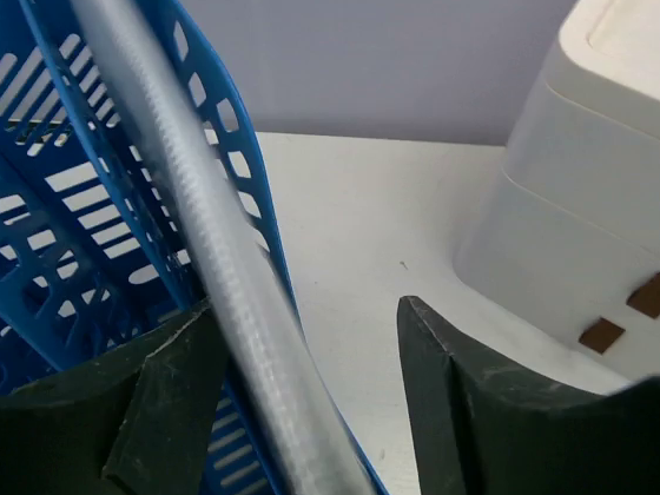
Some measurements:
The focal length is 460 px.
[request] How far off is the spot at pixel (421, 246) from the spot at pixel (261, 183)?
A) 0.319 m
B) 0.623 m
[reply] A)
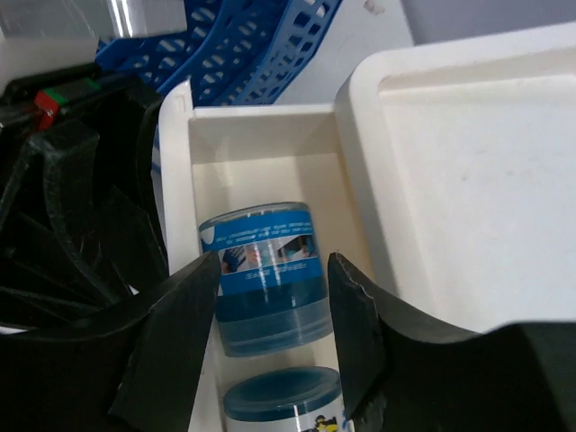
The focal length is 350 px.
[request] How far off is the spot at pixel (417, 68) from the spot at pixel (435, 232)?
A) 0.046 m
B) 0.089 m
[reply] B)
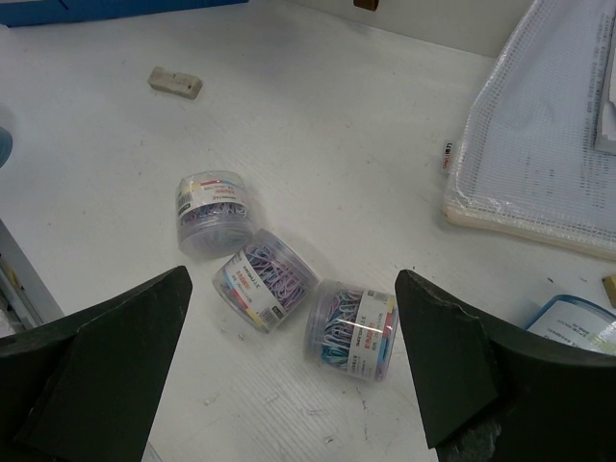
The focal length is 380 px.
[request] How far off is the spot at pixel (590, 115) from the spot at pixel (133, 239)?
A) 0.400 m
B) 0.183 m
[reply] A)
